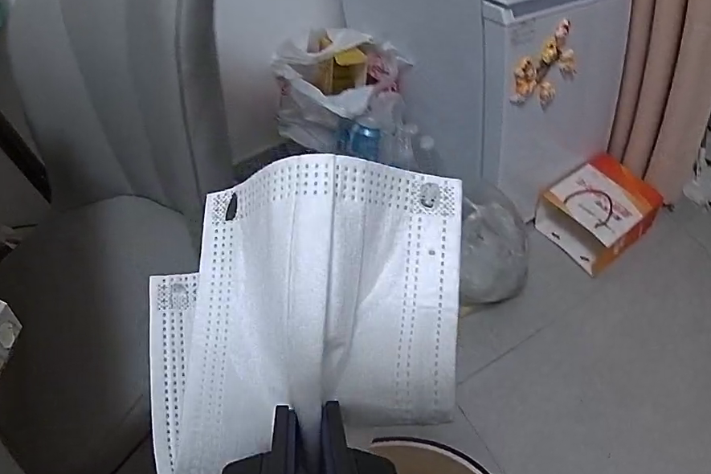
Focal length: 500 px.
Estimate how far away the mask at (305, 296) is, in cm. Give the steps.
Real size ≈ 7.3 cm
Edges: (305, 154), (305, 430)
Size in pixels = 430 - 154 = 276 px
Distance = focal length * real size / size in pixels = 500 * 7.3 / 276 = 13.2 cm
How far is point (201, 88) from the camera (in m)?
0.406
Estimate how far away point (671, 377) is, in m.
0.792
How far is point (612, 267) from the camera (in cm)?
97.7
